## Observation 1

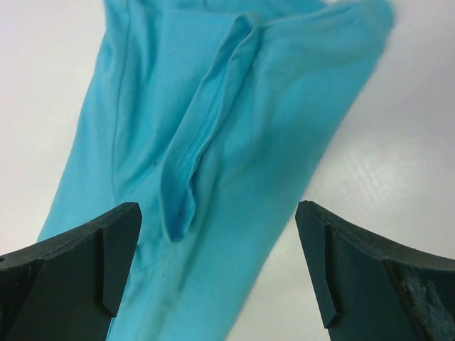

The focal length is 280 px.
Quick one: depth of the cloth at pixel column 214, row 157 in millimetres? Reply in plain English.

The range from the camera to the cloth at pixel column 214, row 157 is 216mm.

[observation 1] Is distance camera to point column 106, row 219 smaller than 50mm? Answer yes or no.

No

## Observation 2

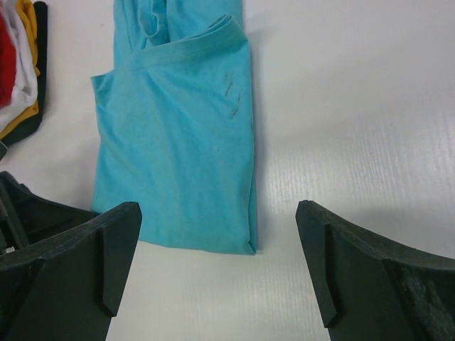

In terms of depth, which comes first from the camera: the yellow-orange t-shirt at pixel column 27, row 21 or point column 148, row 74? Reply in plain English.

In the comparison between the yellow-orange t-shirt at pixel column 27, row 21 and point column 148, row 74, the closer to the camera is point column 148, row 74.

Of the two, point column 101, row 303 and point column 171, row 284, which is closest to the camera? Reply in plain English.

Point column 101, row 303 and point column 171, row 284 differ in depth, and the closer of them is point column 101, row 303.

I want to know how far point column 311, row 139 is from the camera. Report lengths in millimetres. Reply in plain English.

Point column 311, row 139 has a depth from the camera of 220mm.

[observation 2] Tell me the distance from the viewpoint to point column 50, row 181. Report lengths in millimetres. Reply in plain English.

The camera's distance to point column 50, row 181 comes out to 446mm.

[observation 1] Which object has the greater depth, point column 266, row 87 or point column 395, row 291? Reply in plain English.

Between point column 266, row 87 and point column 395, row 291, the more distant from the lens is point column 266, row 87.

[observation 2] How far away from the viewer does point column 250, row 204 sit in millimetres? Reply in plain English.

In camera coordinates, point column 250, row 204 has a depth of 238mm.

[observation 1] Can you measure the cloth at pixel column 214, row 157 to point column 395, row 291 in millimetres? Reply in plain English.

The Euclidean distance from the cloth at pixel column 214, row 157 to point column 395, row 291 measures 166mm.

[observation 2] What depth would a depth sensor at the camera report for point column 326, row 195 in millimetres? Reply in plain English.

Point column 326, row 195 sits 210mm from the camera.

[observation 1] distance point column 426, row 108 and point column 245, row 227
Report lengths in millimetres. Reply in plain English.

The estimated distance from point column 245, row 227 to point column 426, row 108 is 153mm.

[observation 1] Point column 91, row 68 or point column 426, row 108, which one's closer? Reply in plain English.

Comparing point column 426, row 108 with point column 91, row 68, the nearer to the camera is point column 426, row 108.

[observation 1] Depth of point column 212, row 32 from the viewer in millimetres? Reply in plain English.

From the lens, point column 212, row 32 is about 205mm away.

